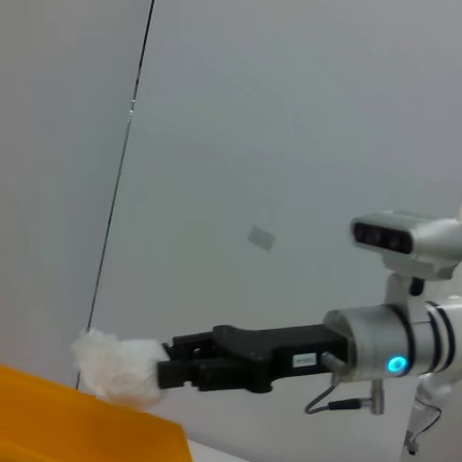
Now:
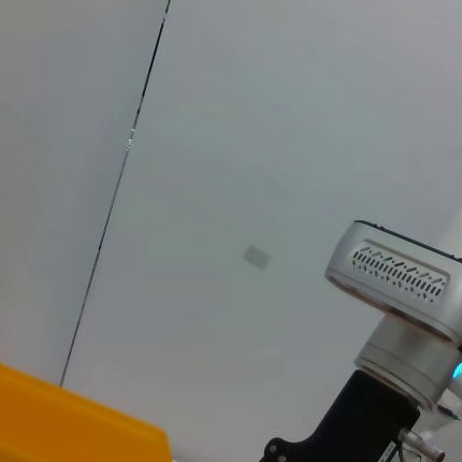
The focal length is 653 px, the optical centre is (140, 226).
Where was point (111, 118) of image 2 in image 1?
[105, 113]
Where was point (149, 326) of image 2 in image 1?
[160, 314]
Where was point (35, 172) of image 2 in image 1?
[34, 176]
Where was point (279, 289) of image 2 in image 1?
[286, 269]
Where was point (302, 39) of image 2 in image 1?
[290, 16]
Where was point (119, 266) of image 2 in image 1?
[126, 258]
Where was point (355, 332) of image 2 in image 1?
[363, 306]
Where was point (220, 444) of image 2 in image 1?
[239, 424]
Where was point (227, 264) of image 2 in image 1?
[232, 248]
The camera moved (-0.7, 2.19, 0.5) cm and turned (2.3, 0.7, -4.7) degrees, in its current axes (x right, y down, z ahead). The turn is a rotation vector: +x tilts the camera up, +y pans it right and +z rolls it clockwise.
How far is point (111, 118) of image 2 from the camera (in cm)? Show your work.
Match in image 1: (105, 113)
Lens distortion: small
Without the rotation = (105, 113) rotated by (-2.3, -0.7, 4.7) degrees = (106, 137)
Parallax in y = 137 - 118 = 19 px
Pixels from centre = 137 - 226 = -89 px
Depth = (focal length * move down - pixels from centre * move ahead) / parallax = (653 * 2.19 - (-89) * 0.5) / 19 = (1430.07 - (-44.5)) / 19 = 1474.57 / 19 = 77.6 cm
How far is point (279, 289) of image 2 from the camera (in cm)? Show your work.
Match in image 1: (286, 269)
Lens distortion: small
Without the rotation = (286, 269) rotated by (-2.3, -0.7, 4.7) degrees = (273, 307)
Parallax in y = 307 - 289 = 18 px
Pixels from centre = 307 - 226 = 81 px
Depth = (focal length * move down - pixels from centre * move ahead) / parallax = (653 * 2.19 - 81 * 0.5) / 18 = (1430.07 - 40.5) / 18 = 1389.57 / 18 = 77.2 cm
